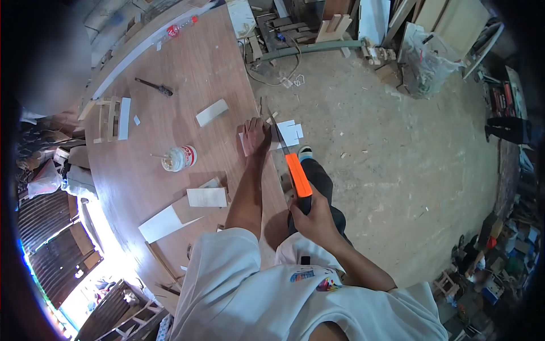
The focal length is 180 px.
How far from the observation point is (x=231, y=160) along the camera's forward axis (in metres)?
0.59

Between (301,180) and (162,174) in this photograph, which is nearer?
(301,180)

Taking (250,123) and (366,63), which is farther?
(366,63)

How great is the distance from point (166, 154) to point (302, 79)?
113.5 cm

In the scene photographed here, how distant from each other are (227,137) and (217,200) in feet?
0.72

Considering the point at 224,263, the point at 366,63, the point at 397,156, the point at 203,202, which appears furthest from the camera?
the point at 397,156

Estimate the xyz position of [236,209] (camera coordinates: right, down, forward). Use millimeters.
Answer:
(-96, 69, 355)

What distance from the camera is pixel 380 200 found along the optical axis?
143.1 cm

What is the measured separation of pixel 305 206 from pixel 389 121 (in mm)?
1421

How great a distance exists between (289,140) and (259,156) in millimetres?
117

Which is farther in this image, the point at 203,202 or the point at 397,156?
the point at 397,156

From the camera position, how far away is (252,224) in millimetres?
328

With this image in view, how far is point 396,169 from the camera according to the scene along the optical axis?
136.7 cm

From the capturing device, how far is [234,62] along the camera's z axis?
1.685 feet

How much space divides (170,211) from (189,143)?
29.2 cm

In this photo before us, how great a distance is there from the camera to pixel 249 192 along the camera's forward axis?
1.289ft

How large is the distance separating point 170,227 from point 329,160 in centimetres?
116.3

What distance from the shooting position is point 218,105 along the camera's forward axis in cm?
53.6

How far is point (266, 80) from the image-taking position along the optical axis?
1209 mm

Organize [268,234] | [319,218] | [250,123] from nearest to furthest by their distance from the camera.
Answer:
[319,218]
[250,123]
[268,234]

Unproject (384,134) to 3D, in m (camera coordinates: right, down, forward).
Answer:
(0.885, -0.359, 1.295)

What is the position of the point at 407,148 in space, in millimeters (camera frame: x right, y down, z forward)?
(1167, -257, 1311)

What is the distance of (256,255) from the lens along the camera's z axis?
272 mm
